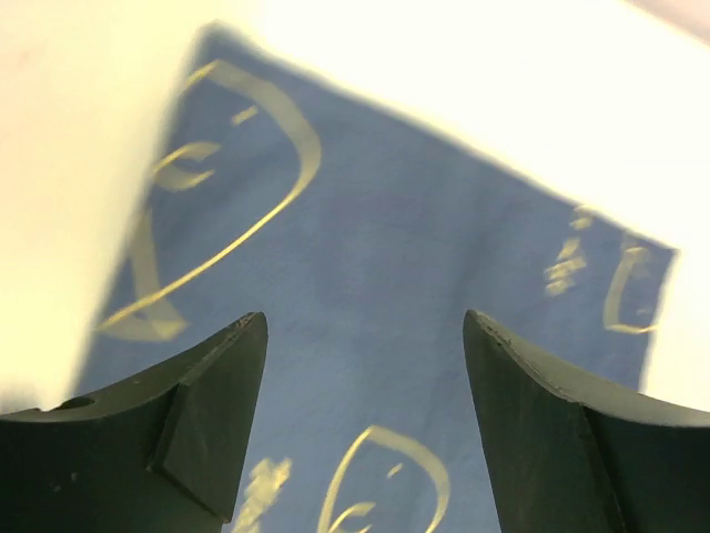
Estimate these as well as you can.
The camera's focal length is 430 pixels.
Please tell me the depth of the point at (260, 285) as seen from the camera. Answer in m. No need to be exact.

That's 0.33 meters.

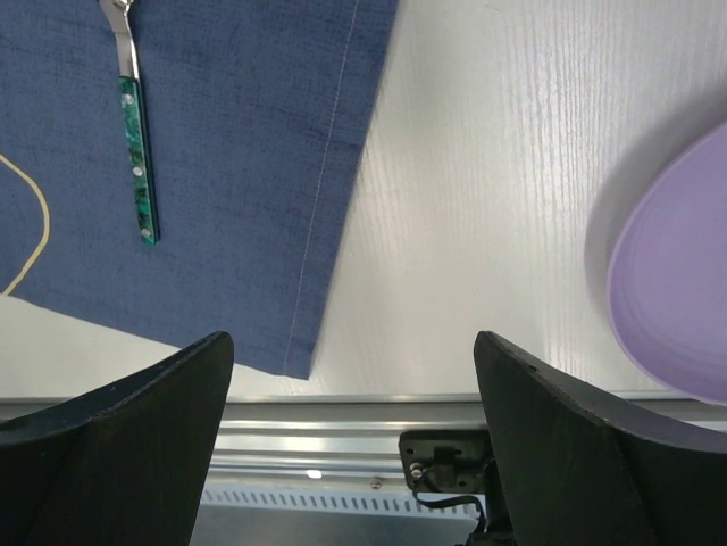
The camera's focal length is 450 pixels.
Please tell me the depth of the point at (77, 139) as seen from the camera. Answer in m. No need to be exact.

That's 0.29 meters.

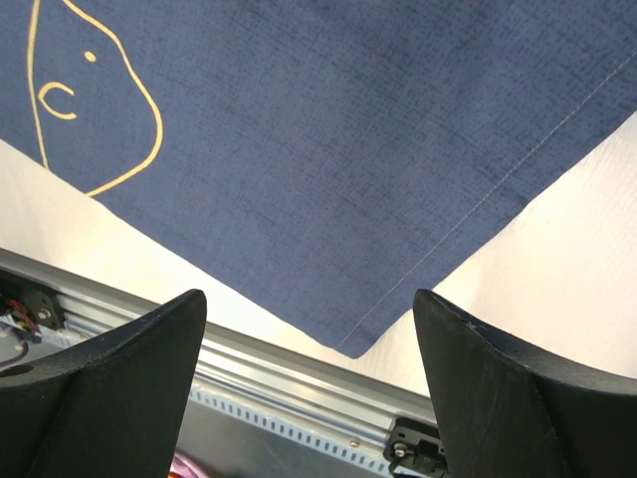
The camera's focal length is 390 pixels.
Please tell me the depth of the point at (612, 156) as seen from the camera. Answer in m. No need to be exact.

That's 0.19 meters.

